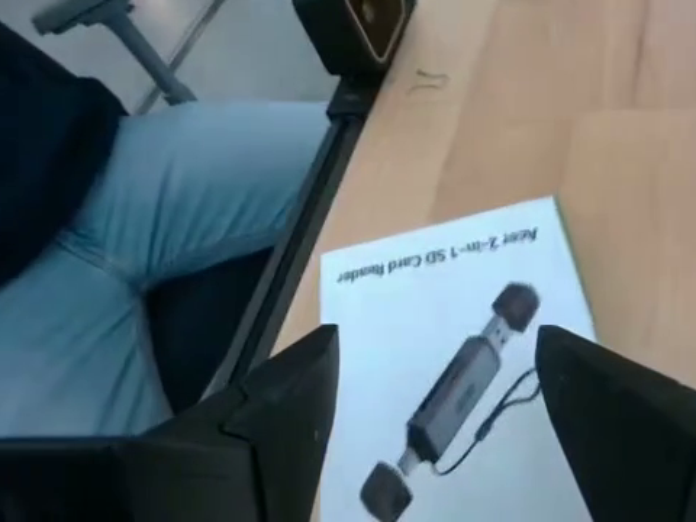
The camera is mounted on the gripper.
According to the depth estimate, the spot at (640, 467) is 64 millimeters from the camera.
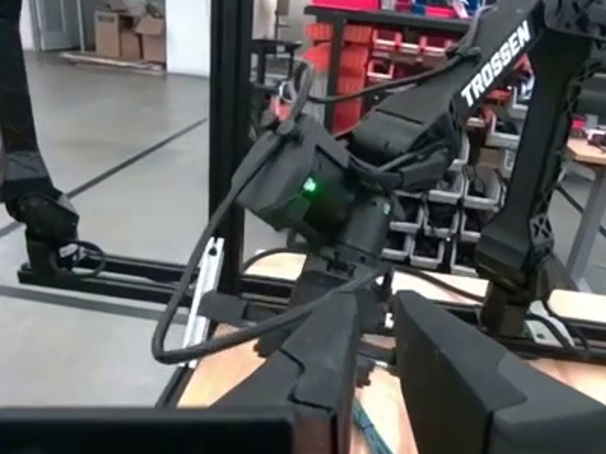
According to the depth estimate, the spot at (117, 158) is 3478 millimeters from the camera.
